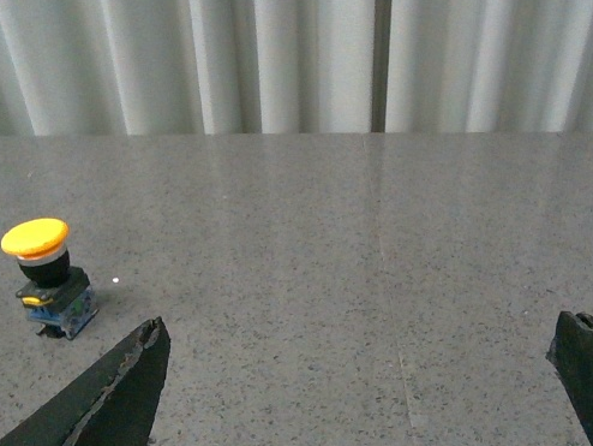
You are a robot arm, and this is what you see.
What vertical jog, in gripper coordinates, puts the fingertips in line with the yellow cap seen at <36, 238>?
86 millimetres down

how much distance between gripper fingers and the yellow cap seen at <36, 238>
roughly 263 millimetres

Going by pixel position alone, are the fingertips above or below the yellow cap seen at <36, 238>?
below

